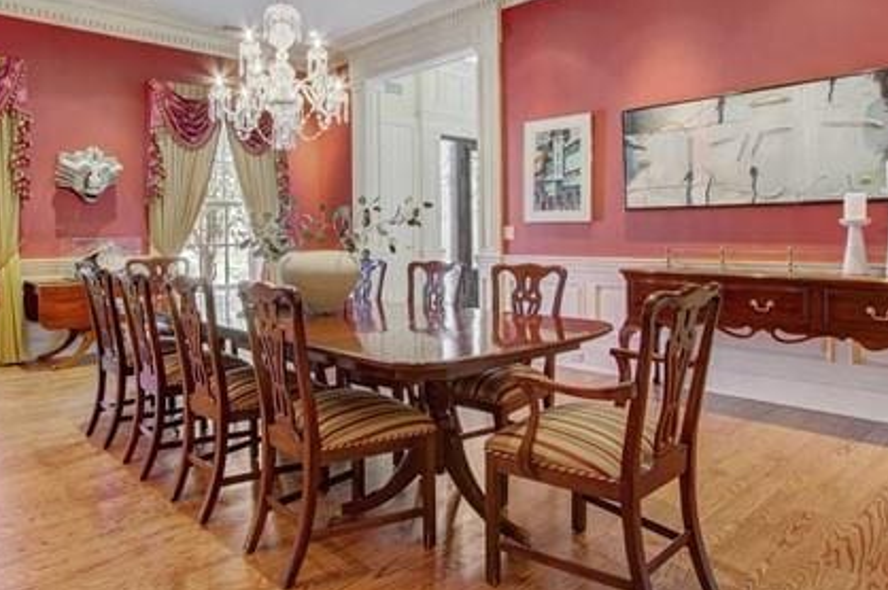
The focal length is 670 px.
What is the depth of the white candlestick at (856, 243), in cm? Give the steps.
Endpoints: (855, 219), (855, 274)
True span ≈ 29.2 cm
Span in the image = 274 - 219 = 55 px
Distance = focal length * true span / span in the image = 670 * 29.2 / 55 = 355.7 cm
